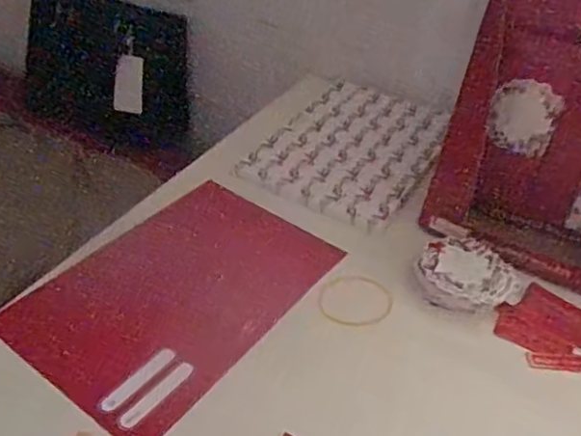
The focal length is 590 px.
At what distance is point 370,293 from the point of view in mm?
511

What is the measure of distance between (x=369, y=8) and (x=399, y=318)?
1.577ft

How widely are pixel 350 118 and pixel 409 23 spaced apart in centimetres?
18.0

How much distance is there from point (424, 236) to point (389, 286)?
0.081 meters

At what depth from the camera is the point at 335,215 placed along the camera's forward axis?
1.937 ft

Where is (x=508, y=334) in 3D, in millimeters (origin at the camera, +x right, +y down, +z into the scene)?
(180, 96, 496)

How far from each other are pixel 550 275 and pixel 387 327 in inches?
7.07

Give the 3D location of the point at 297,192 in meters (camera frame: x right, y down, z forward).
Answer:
(0.007, -0.026, 0.611)

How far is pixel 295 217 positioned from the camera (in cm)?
57.9

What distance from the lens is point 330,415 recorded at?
1.412 feet

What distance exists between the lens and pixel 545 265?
560 millimetres

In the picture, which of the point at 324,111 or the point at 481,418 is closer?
the point at 481,418

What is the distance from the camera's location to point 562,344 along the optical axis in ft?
1.609

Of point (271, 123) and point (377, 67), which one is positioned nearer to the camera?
point (271, 123)

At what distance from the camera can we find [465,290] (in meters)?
0.497

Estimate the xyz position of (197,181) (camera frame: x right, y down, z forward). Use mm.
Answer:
(-97, -37, 611)

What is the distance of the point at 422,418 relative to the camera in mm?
440

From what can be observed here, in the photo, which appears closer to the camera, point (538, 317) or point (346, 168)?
point (538, 317)

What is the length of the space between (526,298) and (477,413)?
128 millimetres

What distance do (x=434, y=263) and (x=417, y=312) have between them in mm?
44

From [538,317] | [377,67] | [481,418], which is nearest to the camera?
[481,418]

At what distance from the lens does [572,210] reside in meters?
0.551

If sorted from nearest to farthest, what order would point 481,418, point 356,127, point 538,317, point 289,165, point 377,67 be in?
point 481,418, point 538,317, point 289,165, point 356,127, point 377,67
